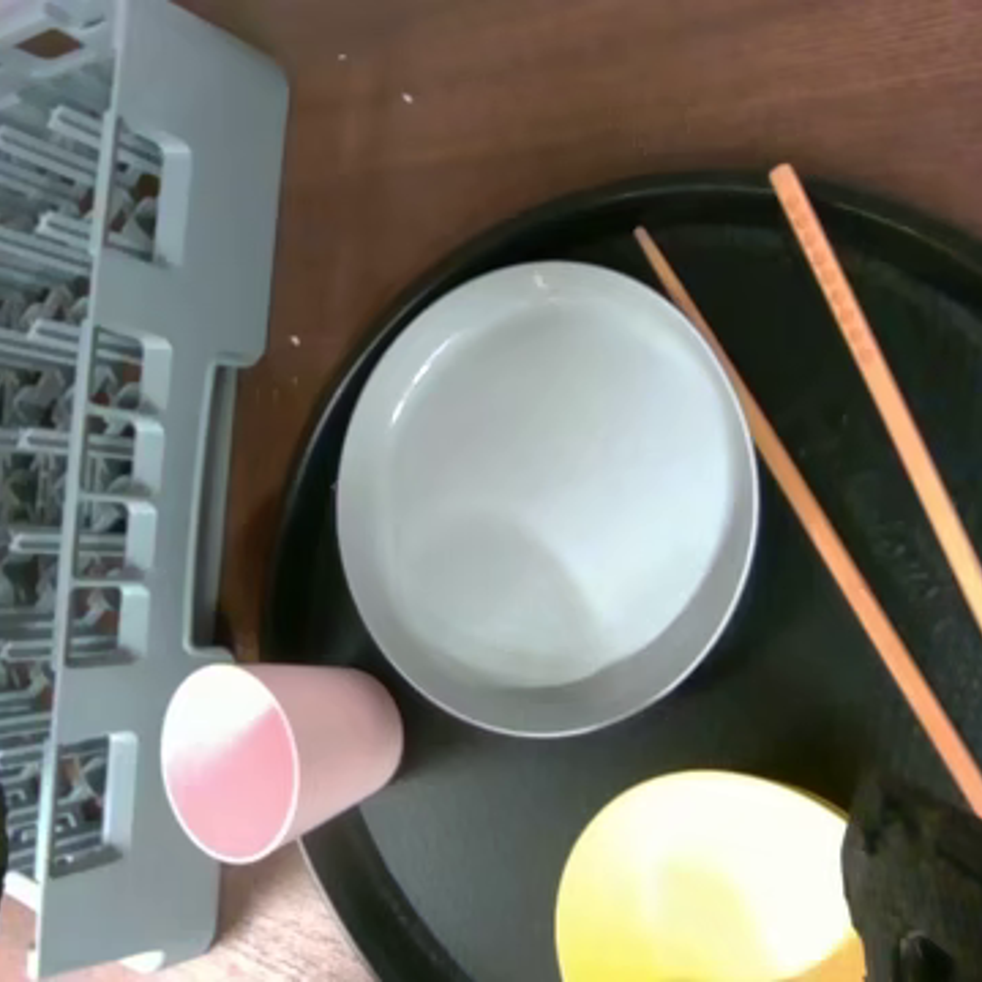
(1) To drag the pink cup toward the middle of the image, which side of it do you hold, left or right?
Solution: right
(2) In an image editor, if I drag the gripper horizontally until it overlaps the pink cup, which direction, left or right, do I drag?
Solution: left
